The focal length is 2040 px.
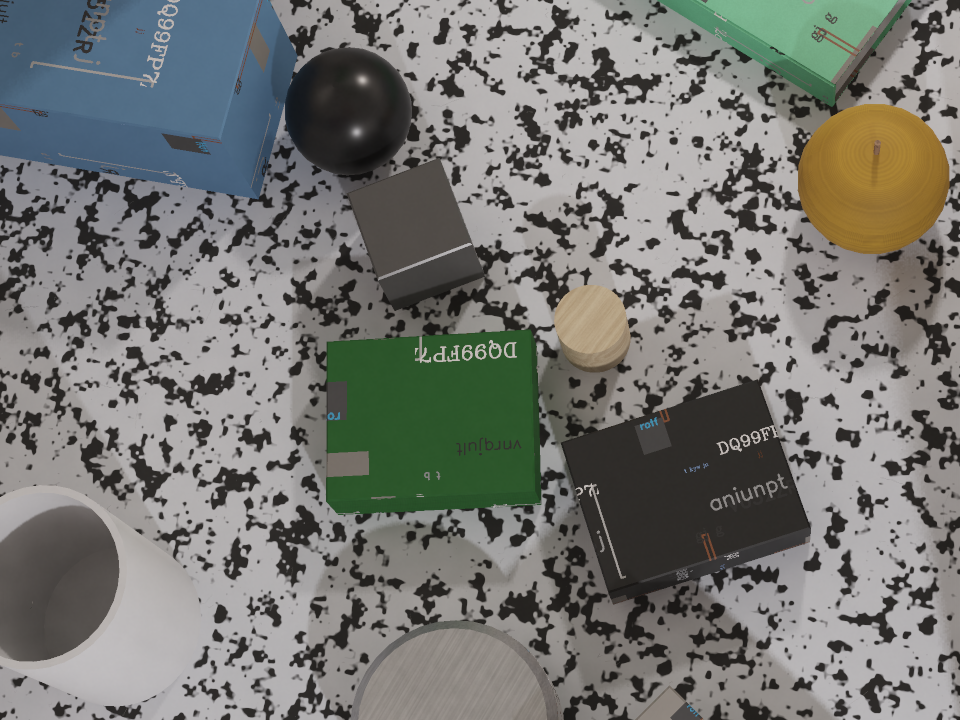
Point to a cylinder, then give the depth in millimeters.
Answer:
[592,328], 865 millimeters

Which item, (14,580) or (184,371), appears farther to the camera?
(184,371)

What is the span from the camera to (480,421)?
2.825 feet

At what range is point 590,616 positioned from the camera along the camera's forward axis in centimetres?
85.8

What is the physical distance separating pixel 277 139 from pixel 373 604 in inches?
8.80

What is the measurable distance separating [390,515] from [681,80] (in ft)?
0.78

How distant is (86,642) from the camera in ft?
2.54

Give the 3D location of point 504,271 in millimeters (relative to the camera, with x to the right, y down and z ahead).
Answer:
(11, -39, 908)

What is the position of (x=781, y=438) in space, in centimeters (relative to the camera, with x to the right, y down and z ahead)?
(12.9, 3.3, 86.9)

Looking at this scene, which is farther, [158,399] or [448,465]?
[158,399]

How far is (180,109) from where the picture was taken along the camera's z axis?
34.43 inches

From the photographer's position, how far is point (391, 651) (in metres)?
0.83

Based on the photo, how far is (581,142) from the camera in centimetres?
92.1

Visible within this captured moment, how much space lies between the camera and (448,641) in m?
0.83

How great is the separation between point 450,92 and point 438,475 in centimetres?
19.0

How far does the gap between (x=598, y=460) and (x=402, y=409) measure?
0.285ft

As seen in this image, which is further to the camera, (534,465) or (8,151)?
(8,151)

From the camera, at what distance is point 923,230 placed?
855mm
